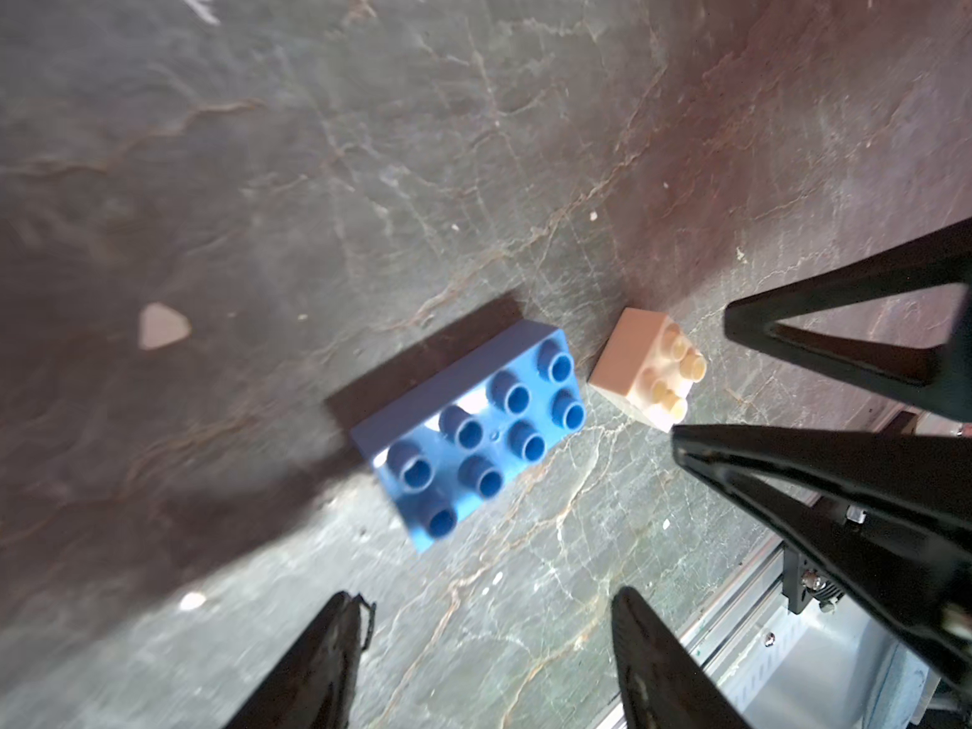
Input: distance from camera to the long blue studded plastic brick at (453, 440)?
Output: approximately 4.2 in
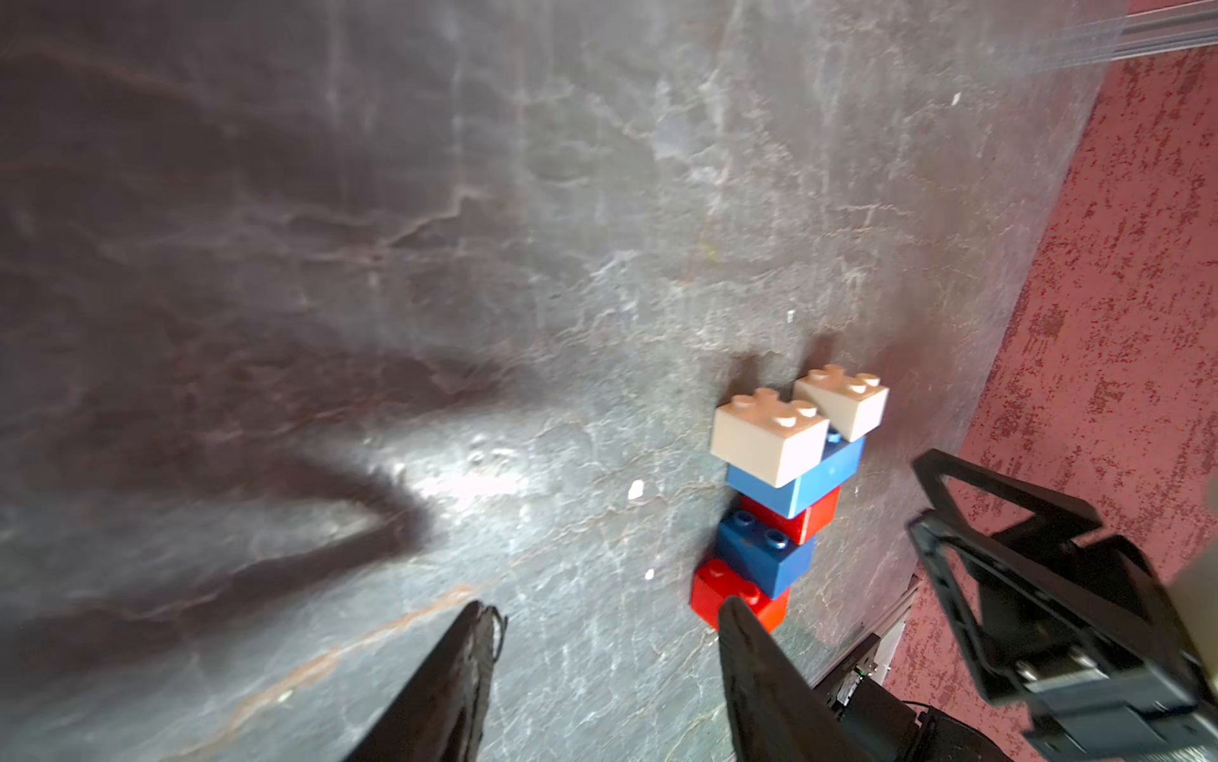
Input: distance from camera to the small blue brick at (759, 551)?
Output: approximately 7.4 in
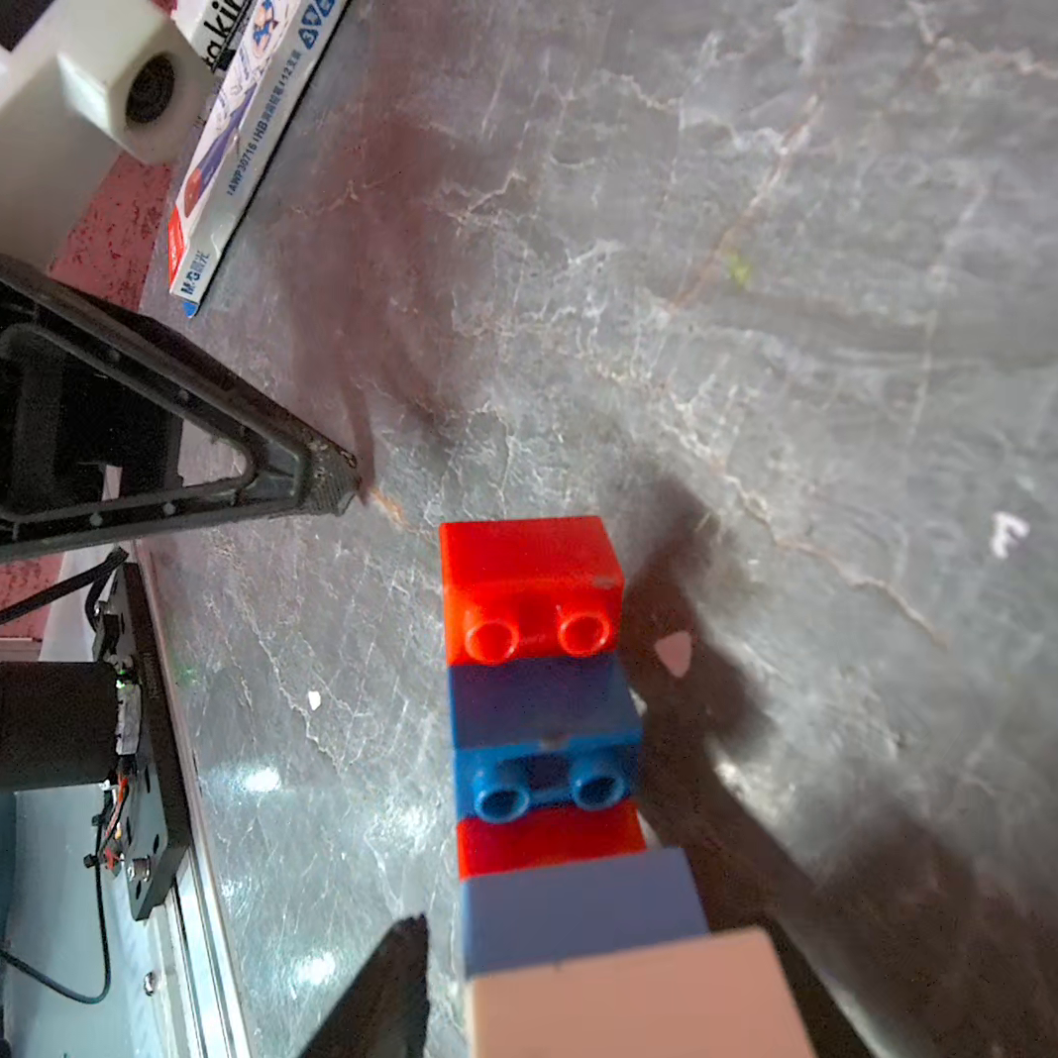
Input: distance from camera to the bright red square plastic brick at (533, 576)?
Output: approximately 4.5 in
